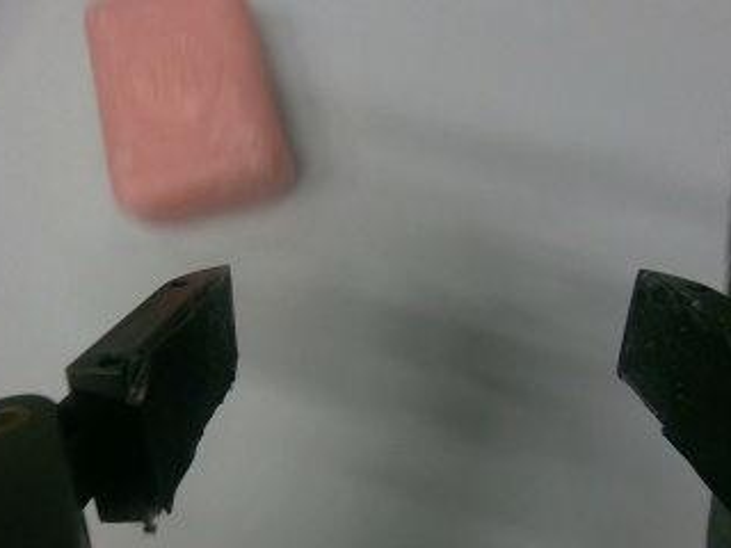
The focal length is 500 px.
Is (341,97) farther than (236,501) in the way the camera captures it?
Yes

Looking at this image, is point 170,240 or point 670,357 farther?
point 170,240

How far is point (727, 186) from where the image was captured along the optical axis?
16.6 cm

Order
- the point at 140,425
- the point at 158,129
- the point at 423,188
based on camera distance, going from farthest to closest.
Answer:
the point at 423,188
the point at 158,129
the point at 140,425

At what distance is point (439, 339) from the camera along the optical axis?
160 mm

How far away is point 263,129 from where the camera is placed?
14.8 cm

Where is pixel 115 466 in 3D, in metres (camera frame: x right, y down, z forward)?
(-0.034, 0.026, 0.067)

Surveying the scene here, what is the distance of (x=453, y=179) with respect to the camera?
172mm

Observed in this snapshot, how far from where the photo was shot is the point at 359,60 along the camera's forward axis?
184 mm

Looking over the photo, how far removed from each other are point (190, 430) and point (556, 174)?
14.4cm

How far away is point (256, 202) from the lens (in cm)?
15.8

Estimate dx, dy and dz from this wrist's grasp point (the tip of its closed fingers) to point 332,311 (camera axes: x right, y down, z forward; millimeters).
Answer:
(-23, 4, 52)

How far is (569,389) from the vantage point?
0.506 ft

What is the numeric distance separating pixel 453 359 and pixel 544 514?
53 millimetres

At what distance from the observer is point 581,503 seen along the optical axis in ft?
0.482

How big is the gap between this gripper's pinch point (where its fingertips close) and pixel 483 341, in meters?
0.055

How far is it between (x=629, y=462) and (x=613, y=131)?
111mm

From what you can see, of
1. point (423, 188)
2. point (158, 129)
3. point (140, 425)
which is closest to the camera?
point (140, 425)

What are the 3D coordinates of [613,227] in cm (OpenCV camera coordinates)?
(8.4, -1.6, 16.5)

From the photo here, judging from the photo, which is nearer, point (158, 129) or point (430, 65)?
point (158, 129)

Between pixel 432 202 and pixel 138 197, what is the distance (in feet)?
0.305

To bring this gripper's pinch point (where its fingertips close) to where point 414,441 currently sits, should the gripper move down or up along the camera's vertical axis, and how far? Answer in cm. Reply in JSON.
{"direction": "down", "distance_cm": 4.4}

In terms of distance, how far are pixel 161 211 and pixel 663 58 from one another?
18.3 cm

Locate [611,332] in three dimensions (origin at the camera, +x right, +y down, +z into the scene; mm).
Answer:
(79, 19, 158)

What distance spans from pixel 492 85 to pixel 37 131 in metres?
0.168

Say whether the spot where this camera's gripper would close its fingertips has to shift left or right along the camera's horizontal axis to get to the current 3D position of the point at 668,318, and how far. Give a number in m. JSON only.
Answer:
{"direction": "right", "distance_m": 0.038}

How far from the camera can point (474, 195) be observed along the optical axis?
170mm
